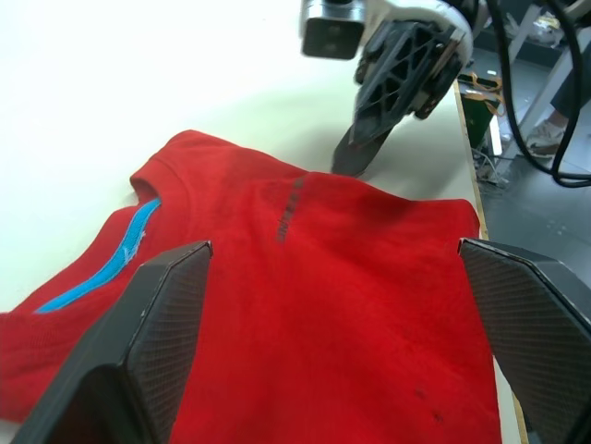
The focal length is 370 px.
Prompt: Is point 366,23 at less than 0.085 metres from the camera?
Response: No.

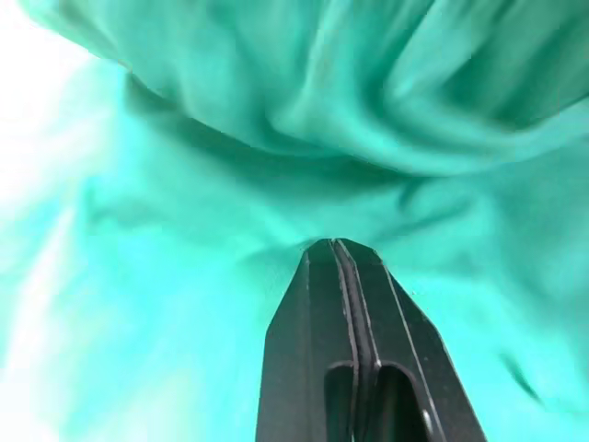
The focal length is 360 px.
Prompt: Is point 346,338 at less than 0.03 metres from the camera?
Response: No.

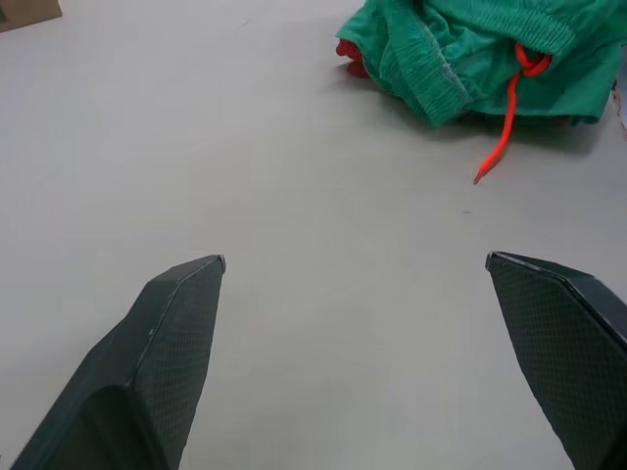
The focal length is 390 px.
Prompt: Is point 577,428 at less than 0.09 metres from the camera?
Response: Yes.

